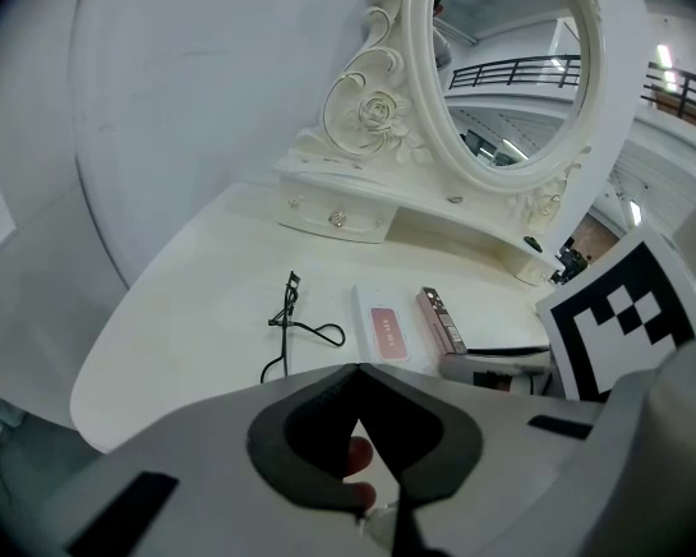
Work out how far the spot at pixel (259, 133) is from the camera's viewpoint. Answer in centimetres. 29.2 centimetres
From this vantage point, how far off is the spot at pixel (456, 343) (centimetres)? 17.8 centimetres
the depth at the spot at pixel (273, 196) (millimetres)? 339 millimetres
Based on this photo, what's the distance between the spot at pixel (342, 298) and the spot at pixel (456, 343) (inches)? 5.1 inches
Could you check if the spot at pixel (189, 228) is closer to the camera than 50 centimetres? yes
